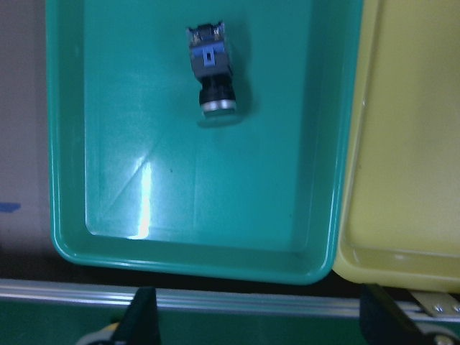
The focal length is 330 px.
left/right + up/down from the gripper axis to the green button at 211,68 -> 2.7 centimetres left / 12.4 centimetres up
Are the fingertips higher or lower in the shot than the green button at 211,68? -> lower
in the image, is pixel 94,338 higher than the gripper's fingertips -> no
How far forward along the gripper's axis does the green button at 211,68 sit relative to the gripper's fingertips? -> 10.2 centimetres
